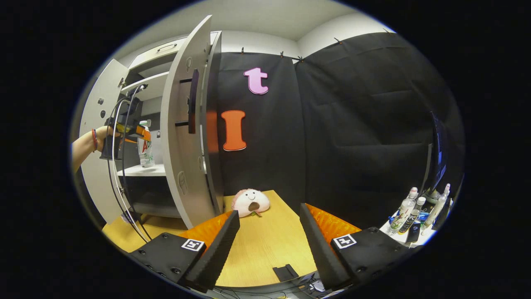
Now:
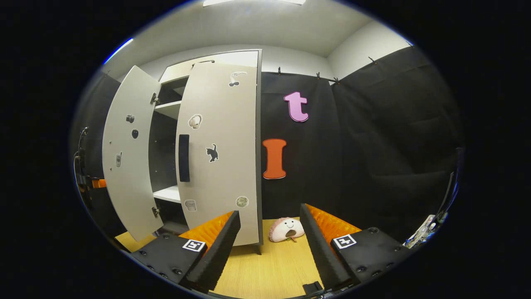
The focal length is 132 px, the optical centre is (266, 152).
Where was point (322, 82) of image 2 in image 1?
[285, 59]
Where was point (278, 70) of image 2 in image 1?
[242, 50]
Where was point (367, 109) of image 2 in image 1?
[329, 82]
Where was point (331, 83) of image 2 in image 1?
[294, 61]
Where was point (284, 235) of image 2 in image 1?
[247, 208]
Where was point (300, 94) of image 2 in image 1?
[261, 69]
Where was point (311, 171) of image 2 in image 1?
[272, 143]
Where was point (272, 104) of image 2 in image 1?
[232, 79]
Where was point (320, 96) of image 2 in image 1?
[281, 71]
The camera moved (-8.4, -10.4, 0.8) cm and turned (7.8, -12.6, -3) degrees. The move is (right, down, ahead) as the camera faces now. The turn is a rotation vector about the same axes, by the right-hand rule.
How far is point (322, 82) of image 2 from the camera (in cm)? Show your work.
Match in image 1: (285, 59)
Lens distortion: too large to triangulate
Estimated depth ~ 103.3 cm
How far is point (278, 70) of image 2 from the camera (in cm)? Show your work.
Match in image 1: (242, 50)
Lens distortion: too large to triangulate
Estimated depth ~ 102.2 cm
